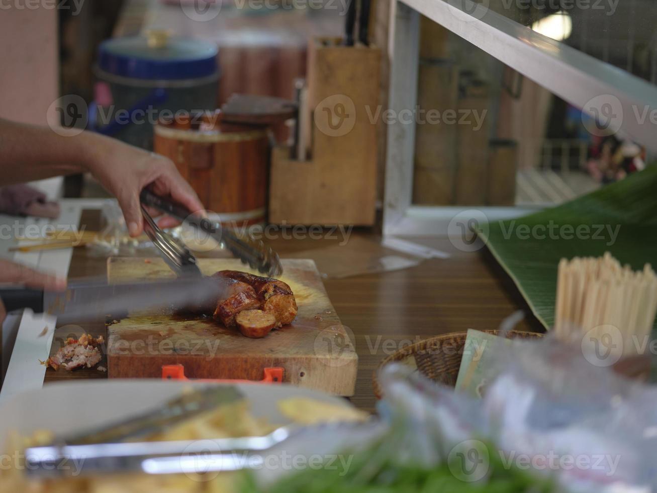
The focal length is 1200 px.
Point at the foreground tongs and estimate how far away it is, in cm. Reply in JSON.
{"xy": [182, 452], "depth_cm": 84.8}
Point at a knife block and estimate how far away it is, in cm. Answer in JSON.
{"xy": [333, 142], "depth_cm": 157.1}
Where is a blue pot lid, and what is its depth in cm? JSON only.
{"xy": [158, 58], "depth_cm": 205.2}
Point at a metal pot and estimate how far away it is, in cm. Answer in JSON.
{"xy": [152, 83], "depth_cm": 203.5}
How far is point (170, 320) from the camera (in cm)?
117.3
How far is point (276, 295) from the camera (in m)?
1.174
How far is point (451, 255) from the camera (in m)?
1.520
